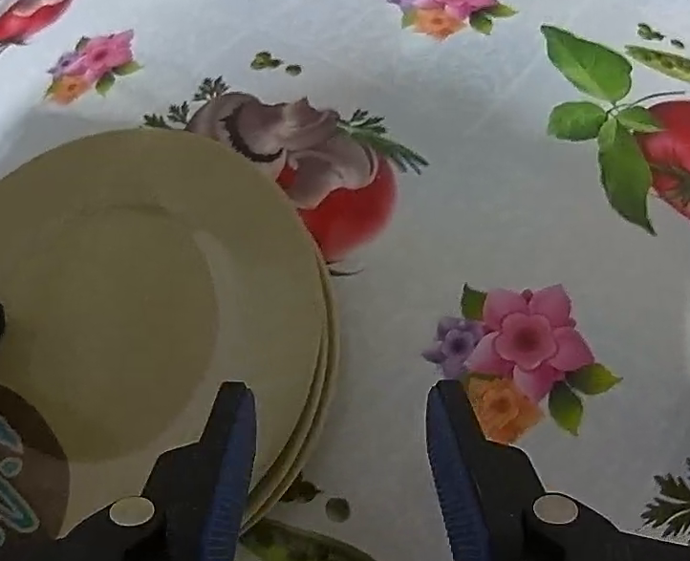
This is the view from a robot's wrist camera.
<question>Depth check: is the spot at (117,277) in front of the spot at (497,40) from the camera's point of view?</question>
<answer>Yes.</answer>
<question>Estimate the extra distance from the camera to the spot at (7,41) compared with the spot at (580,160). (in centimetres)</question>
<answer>8.2 cm.</answer>
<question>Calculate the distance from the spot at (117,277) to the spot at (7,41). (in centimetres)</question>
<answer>23.0 cm.</answer>
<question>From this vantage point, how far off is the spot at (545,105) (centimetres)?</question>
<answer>22.5 cm.</answer>
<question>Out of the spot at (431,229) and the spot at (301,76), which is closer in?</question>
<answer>The spot at (431,229).</answer>
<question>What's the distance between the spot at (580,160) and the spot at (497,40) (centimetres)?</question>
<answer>7.4 cm.</answer>
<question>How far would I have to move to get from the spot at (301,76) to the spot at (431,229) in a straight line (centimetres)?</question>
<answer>9.5 cm.</answer>
